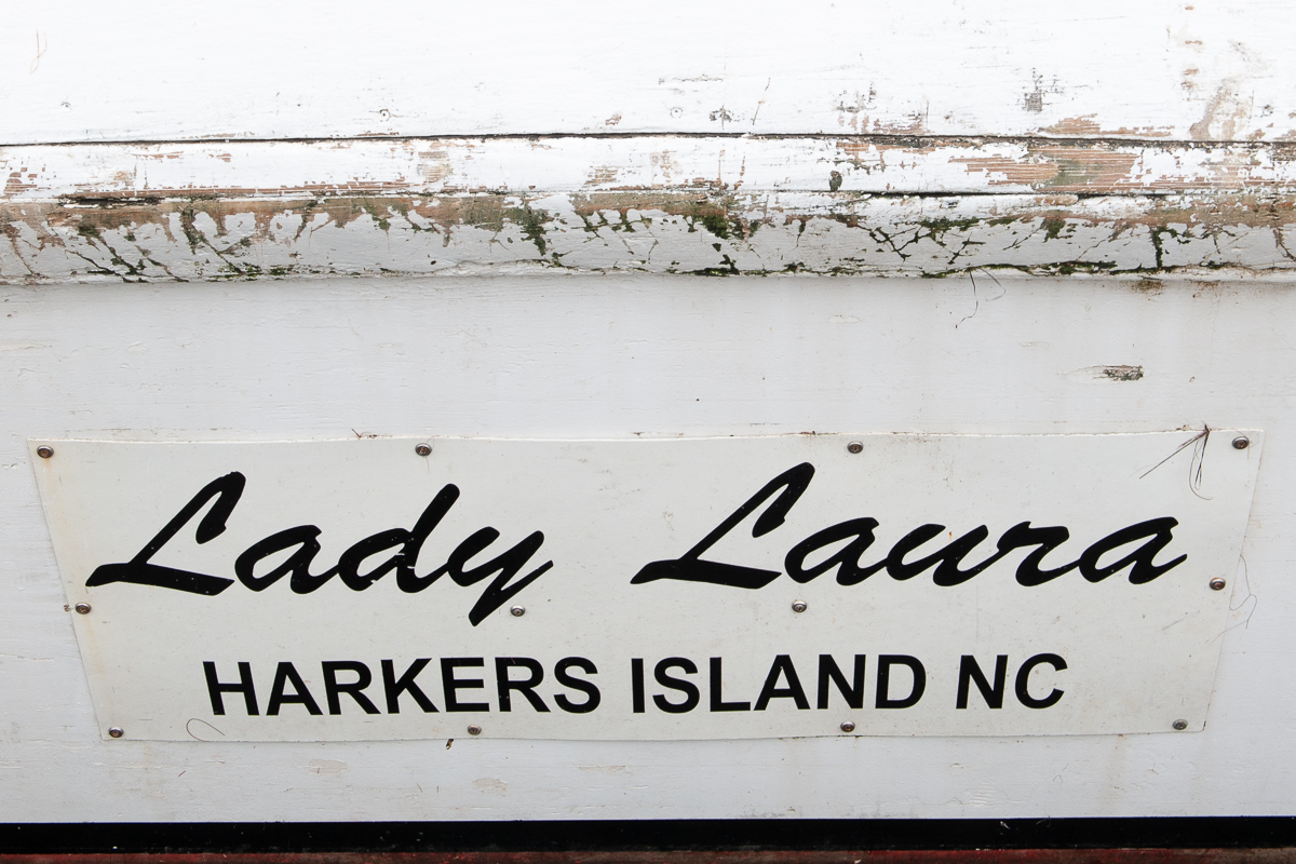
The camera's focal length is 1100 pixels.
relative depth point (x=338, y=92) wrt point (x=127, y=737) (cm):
-18
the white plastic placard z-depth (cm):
86
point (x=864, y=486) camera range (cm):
83
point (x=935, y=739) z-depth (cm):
93
